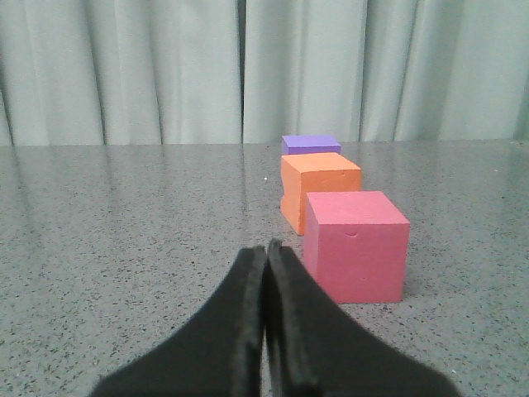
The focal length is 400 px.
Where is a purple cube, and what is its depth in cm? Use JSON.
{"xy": [294, 144], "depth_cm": 47.0}
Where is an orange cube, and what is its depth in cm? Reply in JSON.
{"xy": [315, 171], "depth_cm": 36.0}
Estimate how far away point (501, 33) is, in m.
0.70
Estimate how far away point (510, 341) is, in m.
0.24
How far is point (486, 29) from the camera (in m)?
0.70
